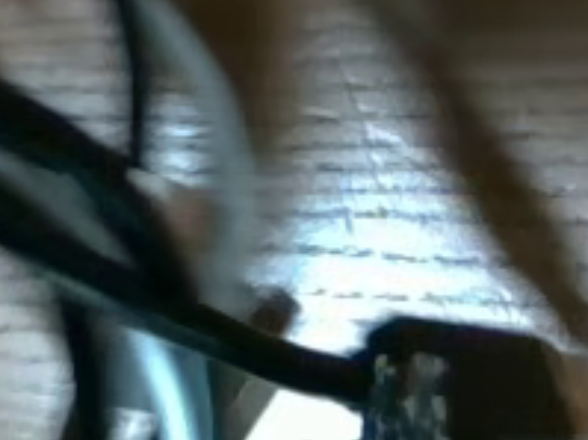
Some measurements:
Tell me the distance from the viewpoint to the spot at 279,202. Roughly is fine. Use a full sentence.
The spot at 279,202 has a depth from the camera of 14cm.
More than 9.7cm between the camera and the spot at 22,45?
Yes.
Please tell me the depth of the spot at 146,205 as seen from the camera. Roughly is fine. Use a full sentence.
In this image, the depth of the spot at 146,205 is roughly 13cm.
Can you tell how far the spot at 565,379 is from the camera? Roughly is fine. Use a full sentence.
Seen from the camera, the spot at 565,379 lies at a depth of 14cm.
